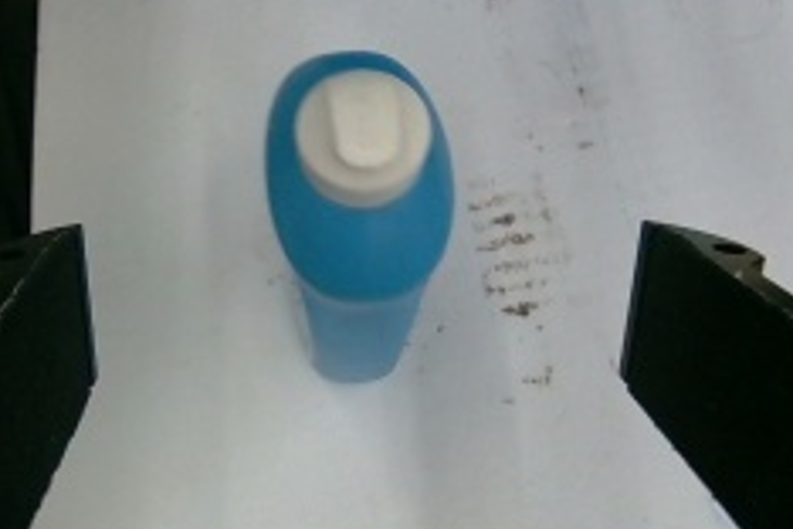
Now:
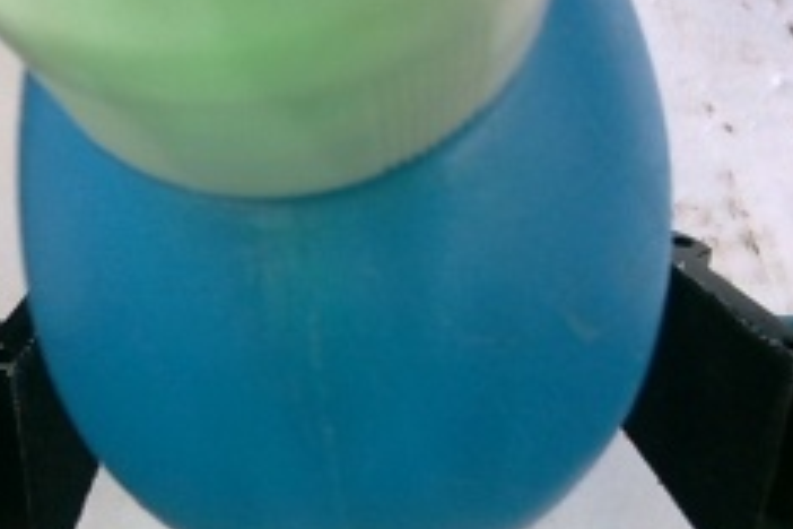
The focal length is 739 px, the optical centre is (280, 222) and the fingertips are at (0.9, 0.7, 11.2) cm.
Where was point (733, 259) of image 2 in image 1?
[536, 225]
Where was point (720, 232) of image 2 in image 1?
[530, 209]
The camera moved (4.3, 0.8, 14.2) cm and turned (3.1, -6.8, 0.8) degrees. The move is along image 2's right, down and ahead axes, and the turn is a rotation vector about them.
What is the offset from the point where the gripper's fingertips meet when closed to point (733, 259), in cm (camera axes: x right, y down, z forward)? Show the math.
Match in image 1: (536, 225)
Lens distortion: small
With the camera's turn undone = (536, 225) rotated by (-3.1, 6.8, -0.8) degrees = (640, 262)
Parallax in x = 640 − 733 = -93 px
Pixels from centre = 640 − 280 = 360 px
Depth = (focal length × move right − pixels from centre × move ahead) / parallax = (739 × 4.3 − 360 × 14.2) / (-93) = (3177.7 − 5112) / (-93) = -1934.3 / (-93) = 20.8 cm
Right of the camera ≈ 12.9 cm
Down from the camera ≈ 1.0 cm
From the fingertips = (right, down, depth) − fingertips = (12.9, 1.0, 20.8) − (0.9, 0.7, 11.2) = (12.0, 0.3, 9.6) cm
Between the fingers? no
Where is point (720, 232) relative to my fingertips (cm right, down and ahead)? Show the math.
Match in image 1: (530, 209)
Lens distortion: small
With the camera's turn undone = (530, 209) rotated by (-3.1, 6.8, -0.8) degrees = (633, 245)
Parallax in x = 633 − 720 = -87 px
Pixels from centre = 633 − 280 = 353 px
Depth = (focal length × move right − pixels from centre × move ahead) / parallax = (739 × 4.3 − 353 × 14.2) / (-87) = (3177.7 − 5012.6) / (-87) = -1834.9 / (-87) = 21.1 cm
Right of the camera = (x − centre x) × depth / focal length = (720 − 280) × 21.1 / 739 = 12.6 cm
Down from the camera = (y − centre y) × depth / focal length = (232 − 222) × 21.1 / 739 = 0.3 cm
From the fingertips = (right, down, depth) − fingertips = (12.6, 0.3, 21.1) − (0.9, 0.7, 11.2) = (11.7, -0.4, 9.9) cm
Between the fingers? no
